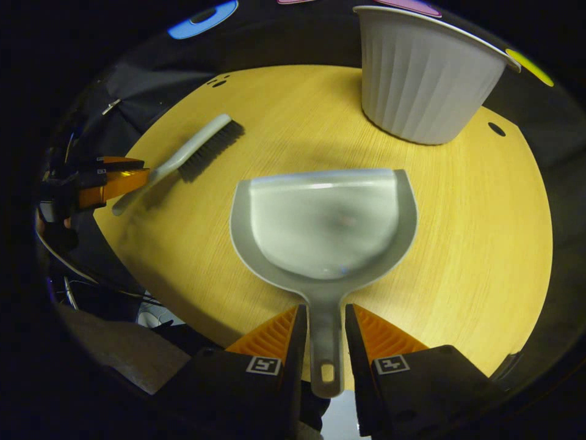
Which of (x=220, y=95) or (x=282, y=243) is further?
(x=220, y=95)

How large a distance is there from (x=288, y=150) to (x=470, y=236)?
281mm

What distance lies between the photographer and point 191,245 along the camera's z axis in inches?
9.61

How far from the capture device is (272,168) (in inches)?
10.16

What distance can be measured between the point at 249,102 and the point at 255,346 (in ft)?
1.468

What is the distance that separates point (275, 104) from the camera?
31.8 cm

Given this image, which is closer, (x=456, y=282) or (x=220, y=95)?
(x=456, y=282)

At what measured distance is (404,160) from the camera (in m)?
0.223

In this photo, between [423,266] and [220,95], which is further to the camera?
[220,95]

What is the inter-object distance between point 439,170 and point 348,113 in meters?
0.180

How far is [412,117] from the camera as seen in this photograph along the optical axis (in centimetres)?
17.5

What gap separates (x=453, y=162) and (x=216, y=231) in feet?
1.163

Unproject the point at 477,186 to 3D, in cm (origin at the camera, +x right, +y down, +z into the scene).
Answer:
(26.1, -5.9, 18.2)

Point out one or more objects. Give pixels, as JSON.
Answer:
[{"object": "dustpan", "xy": [323, 226]}]

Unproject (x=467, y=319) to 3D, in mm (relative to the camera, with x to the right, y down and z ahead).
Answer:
(203, 139, 131)

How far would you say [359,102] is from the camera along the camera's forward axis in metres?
0.278

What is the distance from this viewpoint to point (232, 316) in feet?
0.656

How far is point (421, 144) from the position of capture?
0.734 ft
